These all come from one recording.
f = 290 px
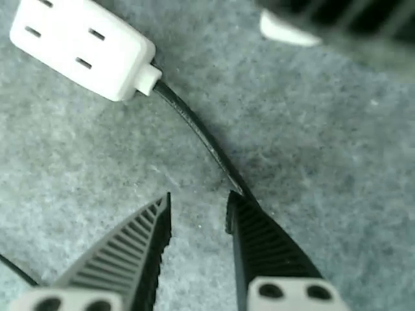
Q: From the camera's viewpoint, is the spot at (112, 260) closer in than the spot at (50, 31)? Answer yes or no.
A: yes
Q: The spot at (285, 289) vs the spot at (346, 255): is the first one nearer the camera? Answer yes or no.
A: yes
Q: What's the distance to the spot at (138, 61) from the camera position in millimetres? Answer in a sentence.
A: Along the camera's viewing axis, the spot at (138, 61) is 108 mm out.
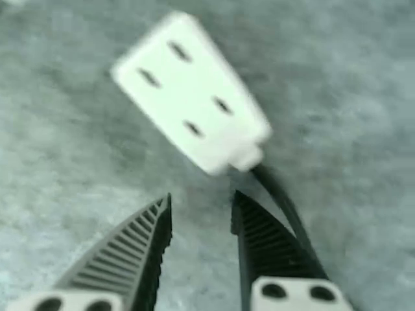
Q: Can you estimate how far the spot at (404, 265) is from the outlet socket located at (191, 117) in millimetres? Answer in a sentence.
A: The segment joining the outlet socket located at (191, 117) and the spot at (404, 265) has a length of 125 mm.
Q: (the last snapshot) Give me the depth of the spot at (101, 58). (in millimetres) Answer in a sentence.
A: The distance between the camera and the spot at (101, 58) comes out to 102 mm.
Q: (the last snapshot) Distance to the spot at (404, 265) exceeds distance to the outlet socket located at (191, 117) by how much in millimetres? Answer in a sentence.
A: The range offset of the spot at (404, 265) beyond the outlet socket located at (191, 117) is 41 mm.
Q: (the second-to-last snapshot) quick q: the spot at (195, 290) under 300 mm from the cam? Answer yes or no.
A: yes
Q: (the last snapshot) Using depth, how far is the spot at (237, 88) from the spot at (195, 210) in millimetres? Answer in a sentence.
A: The actual distance between the spot at (237, 88) and the spot at (195, 210) is close to 57 mm.
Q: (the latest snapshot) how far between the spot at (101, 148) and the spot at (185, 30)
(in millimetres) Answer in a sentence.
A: The Euclidean distance from the spot at (101, 148) to the spot at (185, 30) measures 56 mm.
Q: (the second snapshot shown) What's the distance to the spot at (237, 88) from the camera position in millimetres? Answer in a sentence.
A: Seen from the camera, the spot at (237, 88) lies at a depth of 92 mm.
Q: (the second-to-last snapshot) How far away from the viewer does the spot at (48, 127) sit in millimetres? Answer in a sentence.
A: The z-distance from the camera to the spot at (48, 127) is 128 mm.
